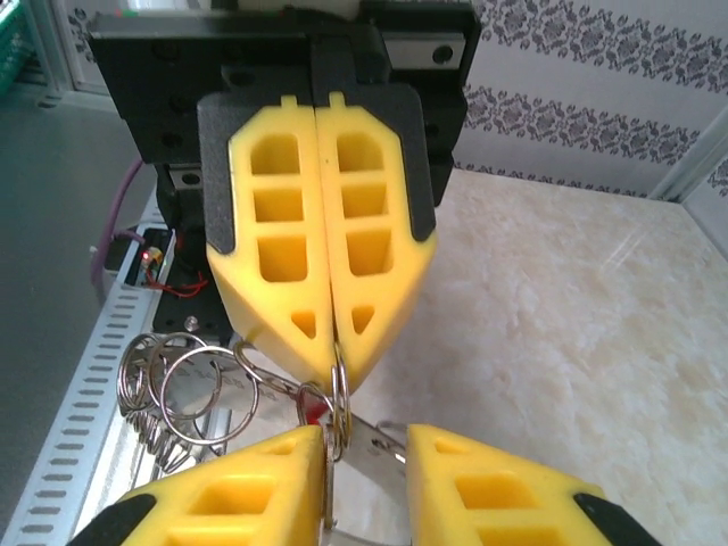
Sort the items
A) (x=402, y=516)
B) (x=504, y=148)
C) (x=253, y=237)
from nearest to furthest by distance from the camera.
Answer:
(x=253, y=237), (x=402, y=516), (x=504, y=148)

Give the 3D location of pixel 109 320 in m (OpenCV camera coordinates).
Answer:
(-0.231, 0.038, 0.403)

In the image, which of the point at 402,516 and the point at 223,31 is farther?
the point at 402,516

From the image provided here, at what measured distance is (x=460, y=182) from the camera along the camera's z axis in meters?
0.672

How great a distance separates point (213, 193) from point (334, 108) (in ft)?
0.113

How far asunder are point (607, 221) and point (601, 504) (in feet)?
2.382

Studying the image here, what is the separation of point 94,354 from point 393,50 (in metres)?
0.370

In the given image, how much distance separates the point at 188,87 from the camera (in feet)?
0.382

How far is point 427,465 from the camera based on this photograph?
0.072 meters

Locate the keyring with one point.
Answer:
[154,421]

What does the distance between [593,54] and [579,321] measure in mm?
399

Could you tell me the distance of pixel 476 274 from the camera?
1.789 feet

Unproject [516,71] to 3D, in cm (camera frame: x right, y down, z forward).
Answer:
(22.5, -30.5, 65.5)

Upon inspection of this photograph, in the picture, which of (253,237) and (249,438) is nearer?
(253,237)

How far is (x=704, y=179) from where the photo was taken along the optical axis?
30.57 inches

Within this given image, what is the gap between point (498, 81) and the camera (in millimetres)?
665

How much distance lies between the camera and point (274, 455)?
7.7 cm

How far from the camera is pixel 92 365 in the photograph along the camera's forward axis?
1.221 feet
